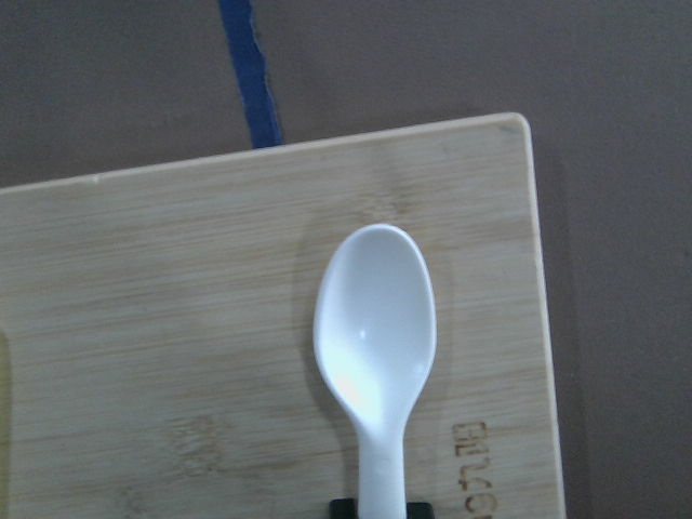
How far does point (448,193) lie from the point of view of this shot?
5.4 inches

Which of point (587,427) and point (350,404) is at the greater distance from the camera?
point (587,427)

Now find how far point (587,427) is from point (350,404).
3.2 inches

Range to point (510,200)?
5.4 inches

